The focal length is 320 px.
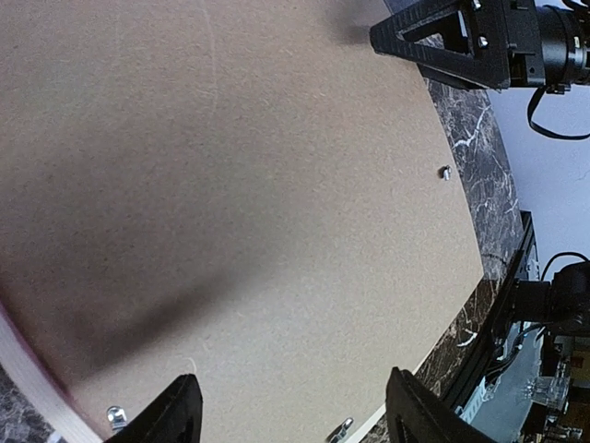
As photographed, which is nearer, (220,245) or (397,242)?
(220,245)

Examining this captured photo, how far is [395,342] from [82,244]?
0.206 m

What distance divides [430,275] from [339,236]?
0.353 feet

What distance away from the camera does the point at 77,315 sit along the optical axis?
109 millimetres

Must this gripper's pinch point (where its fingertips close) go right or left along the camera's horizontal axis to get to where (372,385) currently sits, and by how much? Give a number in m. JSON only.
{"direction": "right", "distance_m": 0.058}

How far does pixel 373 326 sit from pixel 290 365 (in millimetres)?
66

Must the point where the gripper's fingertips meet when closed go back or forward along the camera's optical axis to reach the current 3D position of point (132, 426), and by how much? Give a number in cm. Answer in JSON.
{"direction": "back", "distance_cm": 3.4}

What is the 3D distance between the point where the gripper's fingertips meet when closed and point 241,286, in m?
0.066

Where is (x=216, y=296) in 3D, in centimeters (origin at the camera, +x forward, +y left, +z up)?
(14.2, 3.3, -3.4)

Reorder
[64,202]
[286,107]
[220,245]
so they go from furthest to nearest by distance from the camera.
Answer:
1. [286,107]
2. [220,245]
3. [64,202]

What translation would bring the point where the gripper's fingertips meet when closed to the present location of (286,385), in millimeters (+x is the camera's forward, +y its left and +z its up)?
(67, 3, -36)

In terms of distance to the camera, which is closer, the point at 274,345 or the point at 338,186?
the point at 274,345

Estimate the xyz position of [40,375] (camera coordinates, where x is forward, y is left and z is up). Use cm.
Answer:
(9.6, 10.6, -6.6)

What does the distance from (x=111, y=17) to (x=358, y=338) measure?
0.753 feet

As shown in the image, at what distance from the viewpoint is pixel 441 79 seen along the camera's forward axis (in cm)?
22.0

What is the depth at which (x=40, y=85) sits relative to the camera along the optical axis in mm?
99

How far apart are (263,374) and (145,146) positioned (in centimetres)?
12.5

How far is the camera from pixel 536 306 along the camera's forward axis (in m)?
0.339

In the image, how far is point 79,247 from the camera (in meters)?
0.111

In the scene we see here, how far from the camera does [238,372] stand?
0.475 ft

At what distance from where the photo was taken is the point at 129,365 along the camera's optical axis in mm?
119

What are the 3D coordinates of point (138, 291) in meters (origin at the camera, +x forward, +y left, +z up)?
(0.123, 0.063, -0.029)

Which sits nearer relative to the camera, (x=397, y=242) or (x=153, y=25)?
(x=153, y=25)

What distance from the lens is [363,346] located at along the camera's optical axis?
0.191 metres

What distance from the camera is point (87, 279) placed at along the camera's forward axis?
0.112 meters

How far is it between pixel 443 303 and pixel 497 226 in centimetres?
21.3

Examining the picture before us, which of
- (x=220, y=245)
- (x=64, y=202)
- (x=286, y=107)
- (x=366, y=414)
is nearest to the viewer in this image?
(x=64, y=202)
